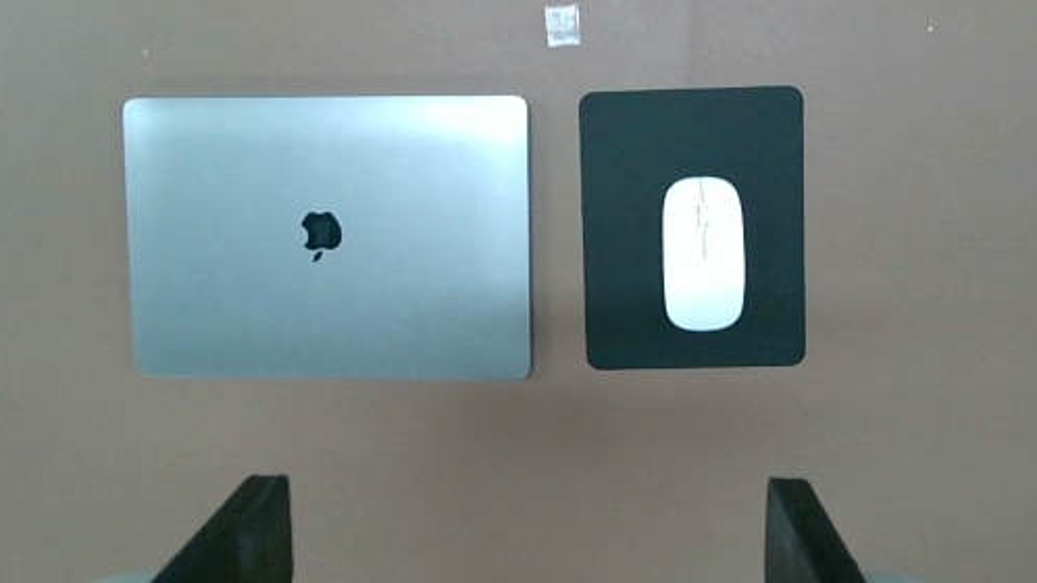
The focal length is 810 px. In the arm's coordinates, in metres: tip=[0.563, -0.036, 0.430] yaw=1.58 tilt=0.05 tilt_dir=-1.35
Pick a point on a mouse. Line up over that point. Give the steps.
Mouse: pixel (702, 205)
Going straight down, the gripper lands at: (599, 217)
Gap right in the image ≈ 0.076 m
Gap up in the image ≈ 0.008 m
Image right, in the arm's axes = (cos(yaw), sin(yaw)) = (cos(1.58), sin(1.58)) = (-0.009, 1.000)
Image up, in the arm's axes = (-sin(yaw), cos(yaw)) = (-1.000, -0.009)
Move = gap right × image right + gap up × image up = 0.076 × (-0.009, 1.000) + 0.008 × (-1.000, -0.009) = (-0.009, 0.076) m
New position = tip + move = (0.563, -0.036) + (-0.009, 0.076) = (0.554, 0.040) m
Length of the move = √((-0.009)² + 0.076²) = 0.077 m
Lined up before moving (within 0.02 m)? 0.077 ≥ 0.02, so no
